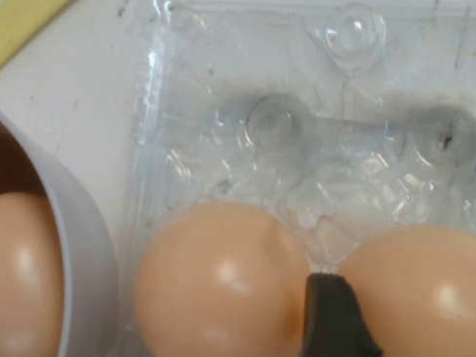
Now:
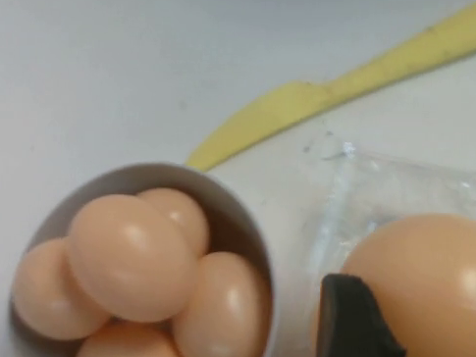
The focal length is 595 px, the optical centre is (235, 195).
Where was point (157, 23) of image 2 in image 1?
out of view
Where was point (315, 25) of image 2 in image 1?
out of view
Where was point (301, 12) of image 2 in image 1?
out of view
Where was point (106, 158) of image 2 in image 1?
out of view
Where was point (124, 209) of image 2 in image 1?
out of view
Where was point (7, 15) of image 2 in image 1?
out of view
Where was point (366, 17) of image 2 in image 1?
out of view
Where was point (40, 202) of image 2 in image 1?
out of view
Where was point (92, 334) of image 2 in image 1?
out of view
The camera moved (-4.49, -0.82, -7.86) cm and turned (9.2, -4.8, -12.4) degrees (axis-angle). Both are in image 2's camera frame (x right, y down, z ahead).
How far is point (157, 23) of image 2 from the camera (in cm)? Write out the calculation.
In image 1: out of view, so can't triangulate
Depth by eye: about 34.4 cm
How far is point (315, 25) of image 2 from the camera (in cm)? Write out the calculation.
In image 1: out of view, so can't triangulate
Depth by eye: about 30.6 cm
